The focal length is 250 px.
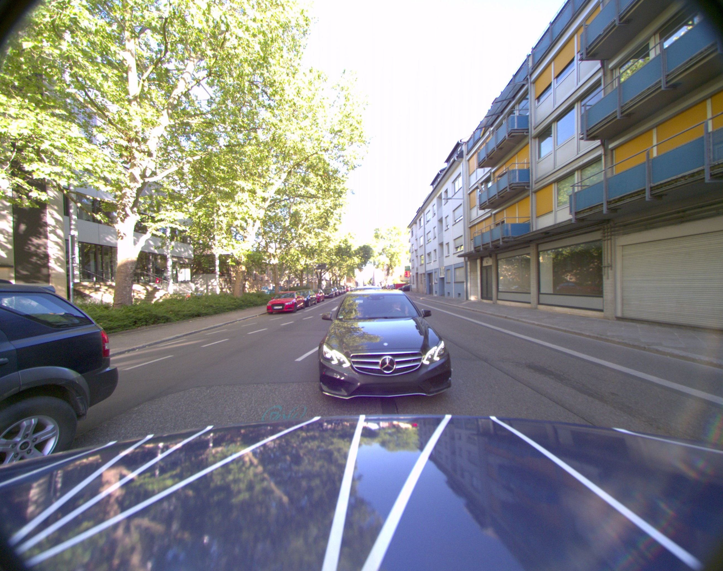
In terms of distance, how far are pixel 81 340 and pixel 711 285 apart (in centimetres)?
1233

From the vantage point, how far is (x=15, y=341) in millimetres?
2135

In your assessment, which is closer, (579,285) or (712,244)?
(712,244)

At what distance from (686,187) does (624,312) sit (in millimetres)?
4531

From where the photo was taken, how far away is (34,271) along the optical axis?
42.3 feet

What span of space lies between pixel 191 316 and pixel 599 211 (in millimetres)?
17024

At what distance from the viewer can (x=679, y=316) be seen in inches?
280

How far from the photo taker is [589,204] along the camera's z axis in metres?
8.16

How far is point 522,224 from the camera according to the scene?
42.7 feet

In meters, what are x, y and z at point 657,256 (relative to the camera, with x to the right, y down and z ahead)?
(8.84, -0.95, 7.61)

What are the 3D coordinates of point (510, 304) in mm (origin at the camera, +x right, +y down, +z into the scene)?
(8902, 937, 15295)

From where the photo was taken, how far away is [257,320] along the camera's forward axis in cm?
1410

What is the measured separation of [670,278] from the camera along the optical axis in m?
7.28

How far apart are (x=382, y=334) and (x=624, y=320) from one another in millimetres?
9860

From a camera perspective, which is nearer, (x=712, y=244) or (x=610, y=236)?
(x=712, y=244)

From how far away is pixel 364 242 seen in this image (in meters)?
57.7

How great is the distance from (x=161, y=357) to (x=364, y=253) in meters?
48.8

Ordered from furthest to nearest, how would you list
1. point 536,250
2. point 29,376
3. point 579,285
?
point 579,285
point 536,250
point 29,376

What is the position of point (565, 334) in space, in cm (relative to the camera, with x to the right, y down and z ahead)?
(648, 149, 810)

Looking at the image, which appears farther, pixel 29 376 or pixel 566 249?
pixel 566 249

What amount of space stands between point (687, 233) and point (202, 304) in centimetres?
1987

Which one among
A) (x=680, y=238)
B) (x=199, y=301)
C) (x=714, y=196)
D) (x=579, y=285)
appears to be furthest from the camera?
(x=579, y=285)

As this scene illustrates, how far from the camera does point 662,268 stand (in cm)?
748
